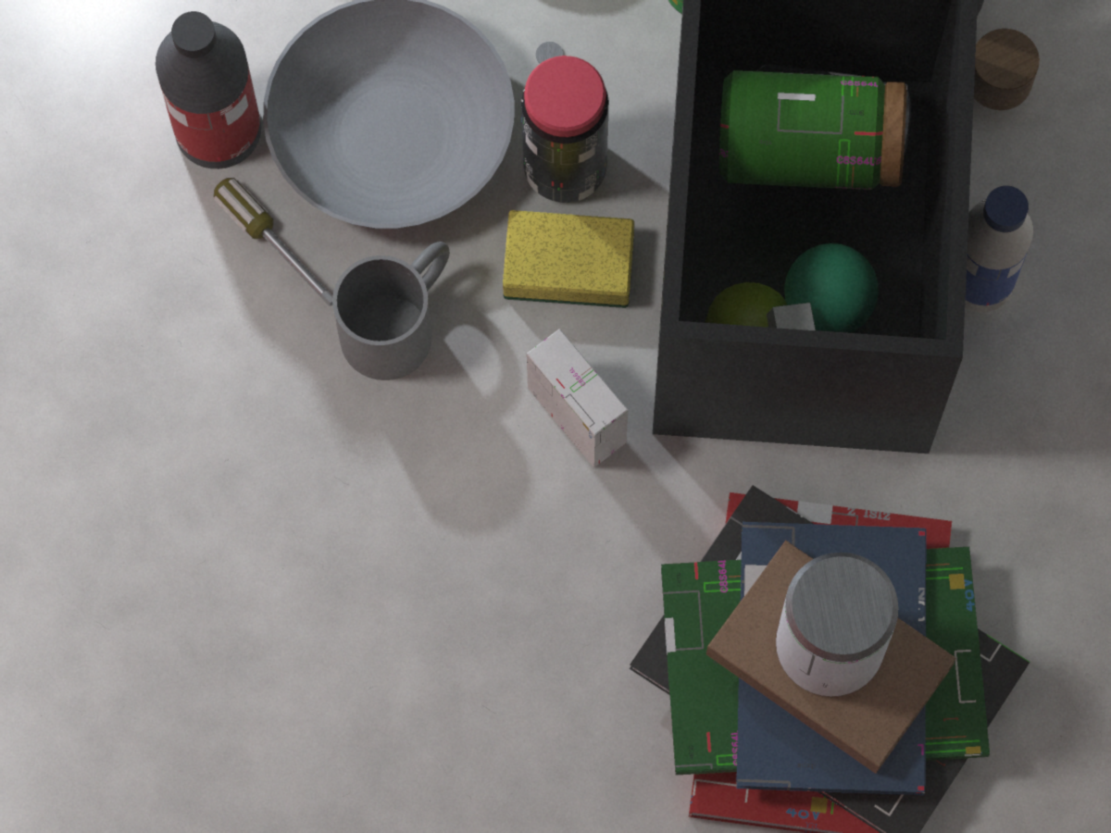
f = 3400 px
Does a 20 centimeters opening suffice to grasp the jar seen at x=812, y=130 across its width? Answer yes or no. -> yes
Length of the jar seen at x=812, y=130 (longest side)? -> 13 centimeters
The jar seen at x=812, y=130 — depth? -> 232 centimeters
How far into the scene is the mug seen at x=387, y=312, counting from the camera? -> 248 centimeters
